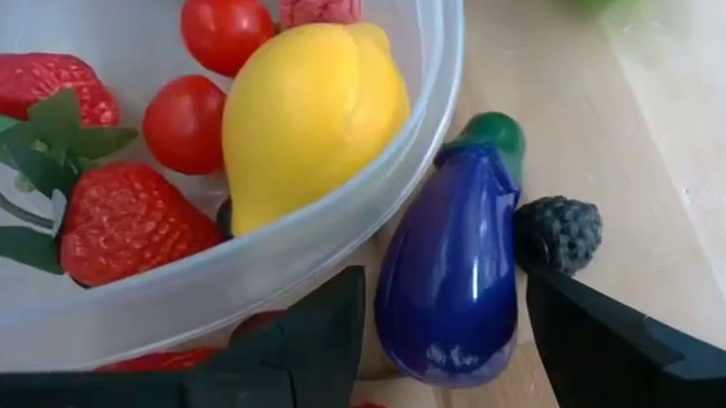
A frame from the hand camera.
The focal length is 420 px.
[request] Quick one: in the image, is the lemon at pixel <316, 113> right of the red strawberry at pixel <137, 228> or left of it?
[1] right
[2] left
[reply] 1
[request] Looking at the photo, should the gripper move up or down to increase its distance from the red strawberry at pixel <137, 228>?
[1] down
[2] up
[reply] 1
